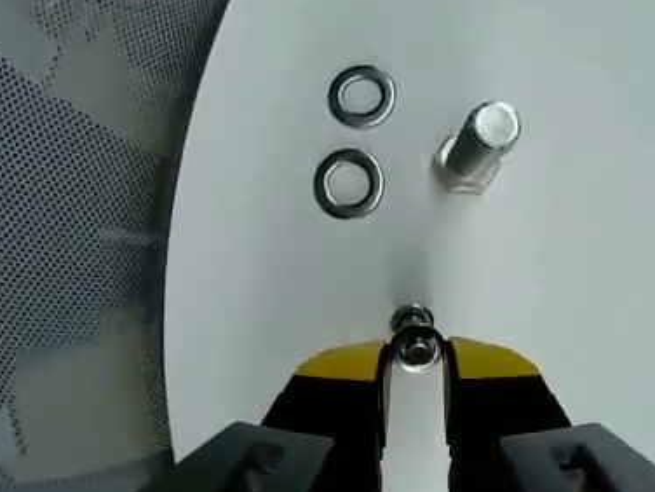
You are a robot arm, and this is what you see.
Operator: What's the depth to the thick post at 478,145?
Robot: Roughly 4.4 inches
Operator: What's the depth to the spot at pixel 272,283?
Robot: Roughly 7.5 inches
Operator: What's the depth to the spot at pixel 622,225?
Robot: Roughly 6.0 inches
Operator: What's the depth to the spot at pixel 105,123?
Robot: Roughly 7.6 inches
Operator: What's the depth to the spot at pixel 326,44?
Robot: Roughly 7.4 inches
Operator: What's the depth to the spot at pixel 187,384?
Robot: Roughly 7.9 inches
